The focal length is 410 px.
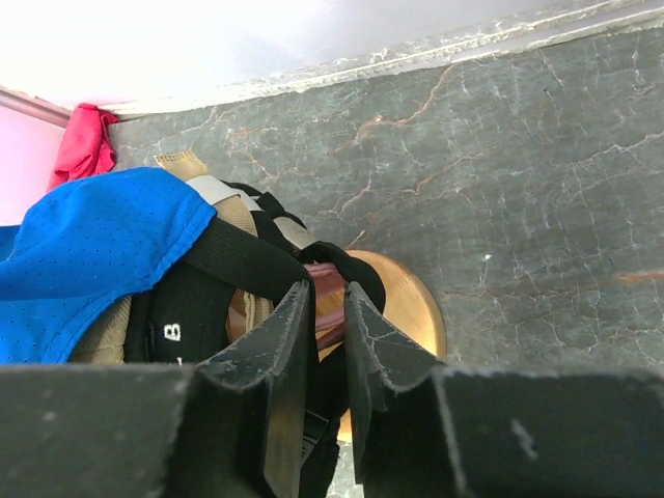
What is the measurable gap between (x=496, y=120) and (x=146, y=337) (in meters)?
0.284

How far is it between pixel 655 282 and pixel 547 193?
0.084 meters

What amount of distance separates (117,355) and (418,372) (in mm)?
118

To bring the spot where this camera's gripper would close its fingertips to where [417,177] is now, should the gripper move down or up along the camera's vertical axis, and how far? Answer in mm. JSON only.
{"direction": "up", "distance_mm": 78}

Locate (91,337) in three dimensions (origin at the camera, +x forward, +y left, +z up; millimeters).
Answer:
(142, 85, -31)

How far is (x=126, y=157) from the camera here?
2.047 feet

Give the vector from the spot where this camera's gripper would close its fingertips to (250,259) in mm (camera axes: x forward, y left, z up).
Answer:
(4, 29, 13)

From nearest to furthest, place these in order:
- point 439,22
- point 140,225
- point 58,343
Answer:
point 58,343 < point 140,225 < point 439,22

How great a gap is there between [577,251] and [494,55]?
16.6 cm

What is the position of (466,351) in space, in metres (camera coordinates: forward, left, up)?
(0.297, -0.099, -0.074)

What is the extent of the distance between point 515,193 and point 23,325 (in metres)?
0.294

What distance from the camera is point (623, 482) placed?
0.096 ft

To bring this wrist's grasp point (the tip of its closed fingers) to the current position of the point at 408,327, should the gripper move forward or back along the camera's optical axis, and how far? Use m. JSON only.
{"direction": "forward", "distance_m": 0.149}

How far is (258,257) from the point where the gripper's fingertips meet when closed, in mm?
30

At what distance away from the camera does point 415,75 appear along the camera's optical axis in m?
0.355

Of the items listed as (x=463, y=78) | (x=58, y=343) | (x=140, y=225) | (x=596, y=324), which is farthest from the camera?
(x=463, y=78)

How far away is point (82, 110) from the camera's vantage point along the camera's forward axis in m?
0.664

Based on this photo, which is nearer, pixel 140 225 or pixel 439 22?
pixel 140 225

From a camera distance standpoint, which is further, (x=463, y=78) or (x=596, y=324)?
(x=463, y=78)

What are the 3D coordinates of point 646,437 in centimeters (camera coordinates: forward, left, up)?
(3.1, -2.4, -1.4)

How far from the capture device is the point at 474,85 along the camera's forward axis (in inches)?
12.70

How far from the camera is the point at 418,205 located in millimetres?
336

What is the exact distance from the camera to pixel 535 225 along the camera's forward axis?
11.14 inches

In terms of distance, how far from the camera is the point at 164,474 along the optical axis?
0.096 ft

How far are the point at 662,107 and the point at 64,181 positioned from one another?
2.427 feet

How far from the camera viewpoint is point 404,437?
0.160 ft

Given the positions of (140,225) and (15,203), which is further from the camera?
(15,203)
